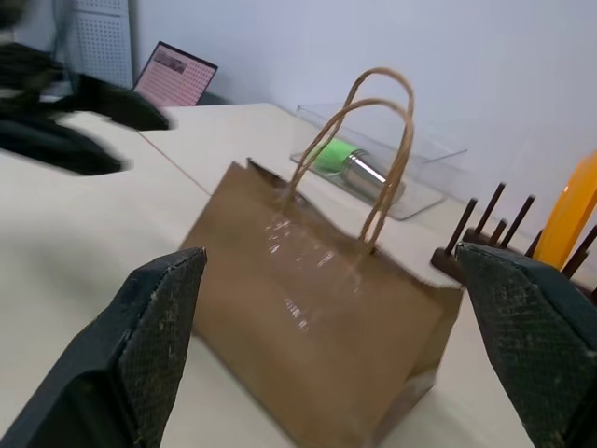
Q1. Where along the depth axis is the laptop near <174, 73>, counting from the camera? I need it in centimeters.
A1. 98.2 cm.

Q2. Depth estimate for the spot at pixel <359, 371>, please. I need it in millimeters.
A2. 209 mm.

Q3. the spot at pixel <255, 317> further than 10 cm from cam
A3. Yes.

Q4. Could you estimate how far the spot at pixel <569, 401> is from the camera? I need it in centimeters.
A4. 6.2 cm.

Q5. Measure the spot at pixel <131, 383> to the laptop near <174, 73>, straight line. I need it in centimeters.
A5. 105.8 cm.

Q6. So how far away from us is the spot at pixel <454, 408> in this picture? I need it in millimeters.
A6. 279 mm.

